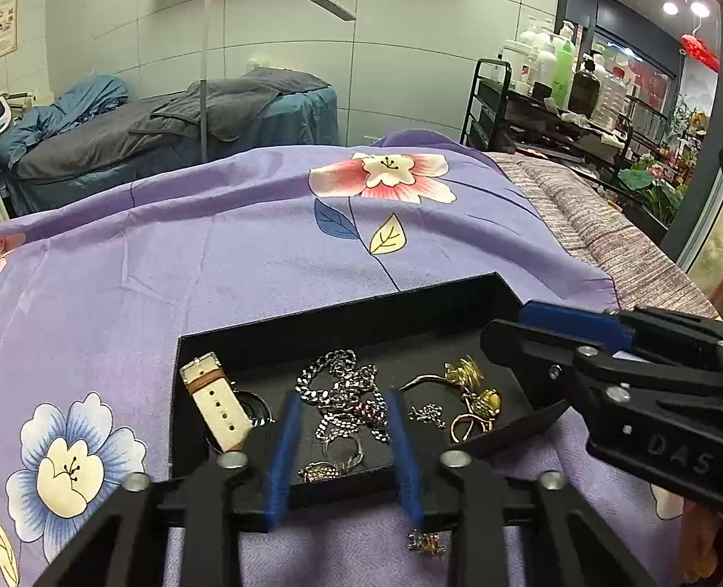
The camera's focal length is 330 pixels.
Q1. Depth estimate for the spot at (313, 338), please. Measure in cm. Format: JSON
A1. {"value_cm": 19.1}

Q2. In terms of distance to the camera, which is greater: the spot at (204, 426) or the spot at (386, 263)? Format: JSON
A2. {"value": "spot at (386, 263)"}

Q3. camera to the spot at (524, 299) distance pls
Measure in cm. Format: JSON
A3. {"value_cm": 24.5}

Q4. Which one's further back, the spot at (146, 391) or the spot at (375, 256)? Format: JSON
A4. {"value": "spot at (375, 256)"}

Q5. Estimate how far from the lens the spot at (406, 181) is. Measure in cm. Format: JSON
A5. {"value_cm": 36.3}

